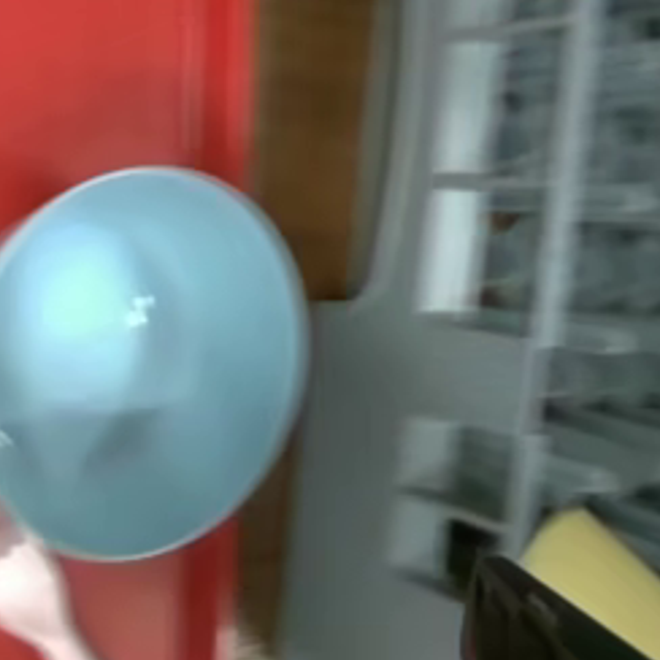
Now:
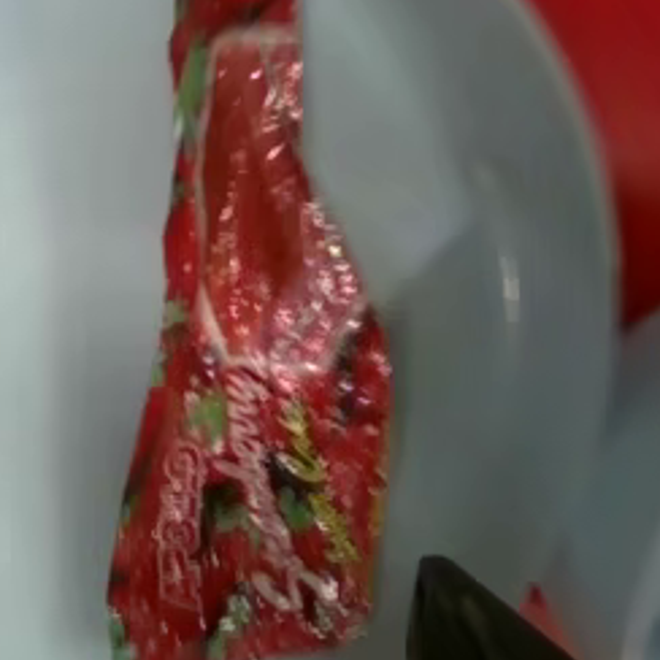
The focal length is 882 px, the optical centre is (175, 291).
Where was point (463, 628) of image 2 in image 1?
on the gripper
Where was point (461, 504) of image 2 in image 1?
out of view
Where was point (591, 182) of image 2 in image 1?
out of view
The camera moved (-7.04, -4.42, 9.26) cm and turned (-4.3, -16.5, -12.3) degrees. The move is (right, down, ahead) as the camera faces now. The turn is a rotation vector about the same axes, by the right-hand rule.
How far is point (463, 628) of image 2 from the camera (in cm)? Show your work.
Match in image 1: it moves with the camera, so can't triangulate
Depth ≈ 7.7 cm
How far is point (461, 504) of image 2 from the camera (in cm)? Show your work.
Match in image 1: out of view, so can't triangulate
Depth ≈ 18.0 cm
